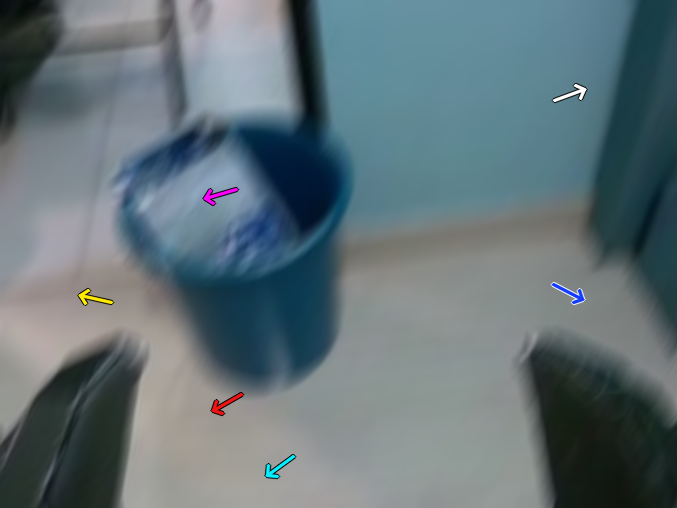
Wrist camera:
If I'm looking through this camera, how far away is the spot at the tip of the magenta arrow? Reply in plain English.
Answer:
It's 906mm away.
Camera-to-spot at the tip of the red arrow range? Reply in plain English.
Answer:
Somewhere near 957mm.
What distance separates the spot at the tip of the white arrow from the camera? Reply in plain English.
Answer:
The camera is 967mm from the spot at the tip of the white arrow.
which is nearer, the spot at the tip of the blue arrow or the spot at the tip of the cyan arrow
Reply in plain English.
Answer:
Pretty sure it's the spot at the tip of the cyan arrow.
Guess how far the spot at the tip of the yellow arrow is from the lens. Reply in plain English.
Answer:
1124mm.
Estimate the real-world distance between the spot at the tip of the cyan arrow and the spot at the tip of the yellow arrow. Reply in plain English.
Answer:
The distance is about 459mm.
